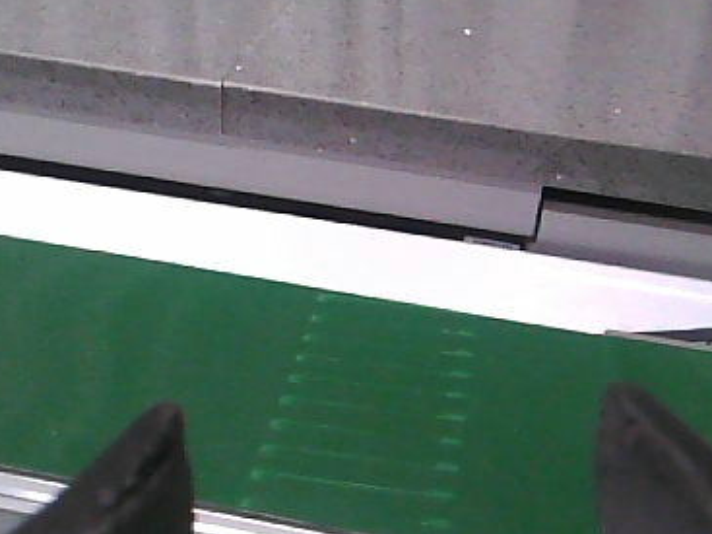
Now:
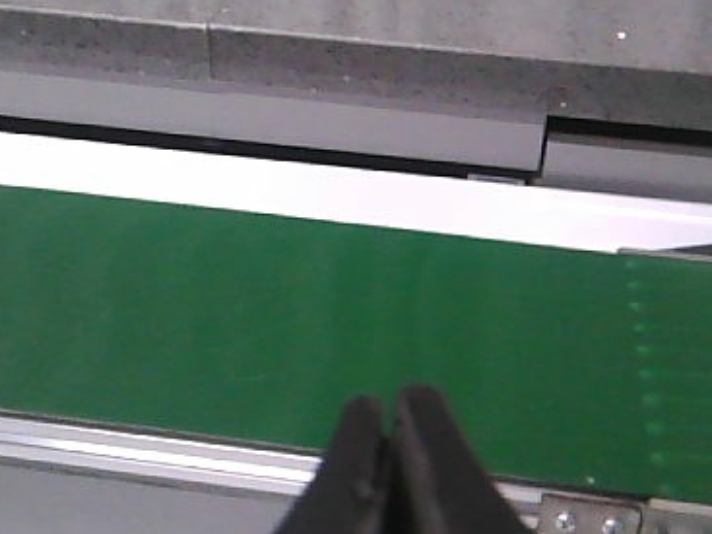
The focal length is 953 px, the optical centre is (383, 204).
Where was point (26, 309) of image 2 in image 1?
[39, 369]
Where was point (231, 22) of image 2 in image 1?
[245, 80]
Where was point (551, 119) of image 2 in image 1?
[547, 189]
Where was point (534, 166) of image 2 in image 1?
[529, 231]
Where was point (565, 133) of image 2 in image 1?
[559, 202]
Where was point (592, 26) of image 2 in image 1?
[590, 99]
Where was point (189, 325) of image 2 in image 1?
[193, 392]
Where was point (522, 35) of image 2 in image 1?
[522, 107]
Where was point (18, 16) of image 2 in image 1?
[38, 65]
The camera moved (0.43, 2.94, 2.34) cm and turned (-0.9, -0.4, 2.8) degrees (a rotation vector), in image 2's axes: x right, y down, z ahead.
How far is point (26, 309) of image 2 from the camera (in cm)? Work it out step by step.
Match in image 1: (39, 369)
Lens distortion: small
Corrected for the turn = (39, 369) rotated by (0.9, 0.4, -2.8) degrees = (55, 370)
Shift in y = 370 − 309 = 61 px
Pixels from centre = 370 − 204 = 166 px
Depth = (focal length × move down − pixels from centre × move ahead) ÷ shift = (953 × 2.94 − 166 × 2.34) ÷ 61 = (2801.82 − 388.44) ÷ 61 = 2413.38 ÷ 61 = 39.6 cm
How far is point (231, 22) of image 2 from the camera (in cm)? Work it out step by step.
Match in image 1: (245, 80)
Lens distortion: small
Corrected for the turn = (245, 80) rotated by (0.9, 0.4, -2.8) degrees = (245, 72)
Shift in y = 72 − 22 = 50 px
Pixels from centre = 72 − 204 = -132 px
Depth = (focal length × move down − pixels from centre × move ahead) ÷ shift = (953 × 2.94 − (-132) × 2.34) ÷ 50 = (2801.82 − (-308.88)) ÷ 50 = 3110.7 ÷ 50 = 62.2 cm
